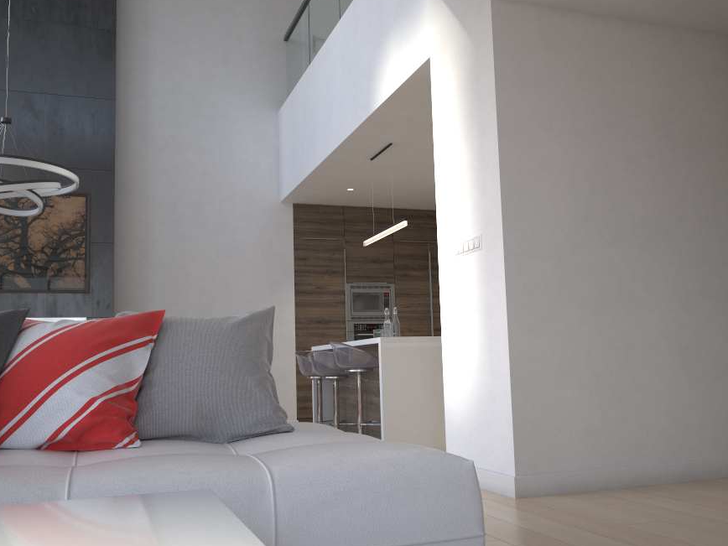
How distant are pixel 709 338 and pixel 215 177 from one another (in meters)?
5.55

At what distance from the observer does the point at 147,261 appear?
25.4ft

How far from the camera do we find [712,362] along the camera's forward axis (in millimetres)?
4003

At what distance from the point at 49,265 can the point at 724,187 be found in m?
5.84

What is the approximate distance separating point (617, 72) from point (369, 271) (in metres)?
4.83

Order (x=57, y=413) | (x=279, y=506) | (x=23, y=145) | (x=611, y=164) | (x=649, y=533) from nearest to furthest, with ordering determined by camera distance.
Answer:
(x=279, y=506) < (x=57, y=413) < (x=649, y=533) < (x=611, y=164) < (x=23, y=145)

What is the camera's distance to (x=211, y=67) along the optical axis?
826 centimetres

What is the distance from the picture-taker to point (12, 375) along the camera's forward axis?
207 centimetres

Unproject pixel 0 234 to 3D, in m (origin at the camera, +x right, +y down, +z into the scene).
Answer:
(-3.42, -0.36, 7.02)

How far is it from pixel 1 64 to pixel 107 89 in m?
0.99

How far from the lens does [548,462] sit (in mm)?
3592

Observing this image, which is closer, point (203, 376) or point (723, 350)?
point (203, 376)

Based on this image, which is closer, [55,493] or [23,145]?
[55,493]

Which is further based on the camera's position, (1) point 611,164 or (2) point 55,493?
(1) point 611,164

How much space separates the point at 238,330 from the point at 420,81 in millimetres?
3022

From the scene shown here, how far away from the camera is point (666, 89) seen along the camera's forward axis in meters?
4.14

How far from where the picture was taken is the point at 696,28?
4.26m

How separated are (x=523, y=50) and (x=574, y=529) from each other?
2.37m

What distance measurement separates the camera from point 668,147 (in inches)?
161

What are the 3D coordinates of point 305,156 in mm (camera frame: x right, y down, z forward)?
(-569, -1137, 7277)

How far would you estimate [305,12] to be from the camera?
7.76 meters

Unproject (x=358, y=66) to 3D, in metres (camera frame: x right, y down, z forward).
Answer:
(-0.04, -1.60, 5.81)

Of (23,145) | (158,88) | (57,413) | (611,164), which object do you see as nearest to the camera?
(57,413)
